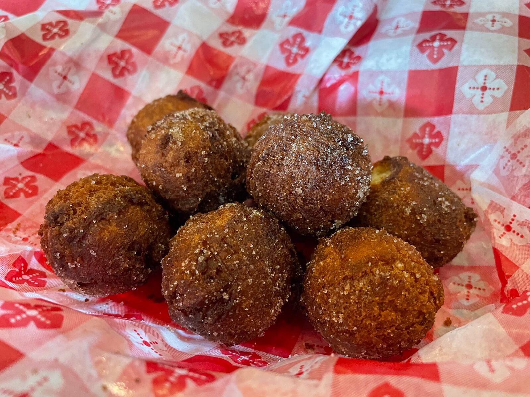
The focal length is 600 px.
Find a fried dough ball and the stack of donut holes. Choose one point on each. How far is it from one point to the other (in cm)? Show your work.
Fried dough ball: pixel (229, 273), depth ≈ 16.4 cm
Stack of donut holes: pixel (258, 234), depth ≈ 17.3 cm
Gap across the image ≈ 1.3 cm
Depth gap = 17.3 − 16.4 = 0.9 cm
Straight-line distance = √(gap across the image² + depth gap²) = √(1.3² + 0.9²) = 1.6 cm
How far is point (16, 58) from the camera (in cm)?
22.5
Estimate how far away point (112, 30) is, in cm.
24.2
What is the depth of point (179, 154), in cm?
18.2
